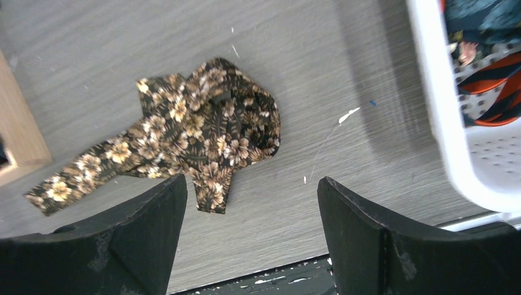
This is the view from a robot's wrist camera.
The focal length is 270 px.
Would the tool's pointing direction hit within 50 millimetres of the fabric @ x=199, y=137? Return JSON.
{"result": false}
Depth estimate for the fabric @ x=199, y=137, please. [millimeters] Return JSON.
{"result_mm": 304}
